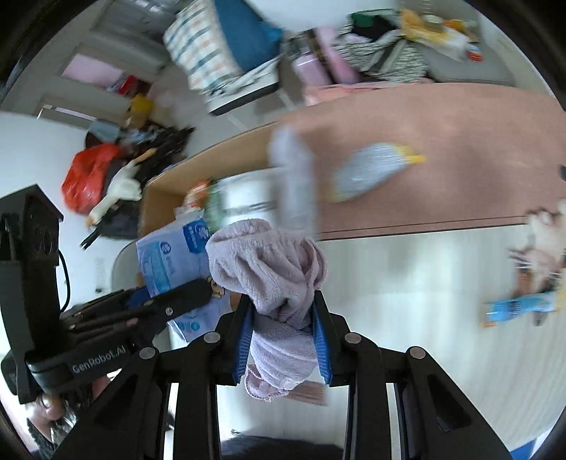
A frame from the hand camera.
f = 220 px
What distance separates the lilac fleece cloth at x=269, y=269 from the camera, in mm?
100 mm

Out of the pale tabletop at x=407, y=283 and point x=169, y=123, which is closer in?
the pale tabletop at x=407, y=283

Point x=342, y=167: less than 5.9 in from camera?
no

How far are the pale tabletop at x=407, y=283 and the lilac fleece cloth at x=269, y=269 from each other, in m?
0.23 m

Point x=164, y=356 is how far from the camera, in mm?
65 mm

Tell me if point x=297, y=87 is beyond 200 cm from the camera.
no

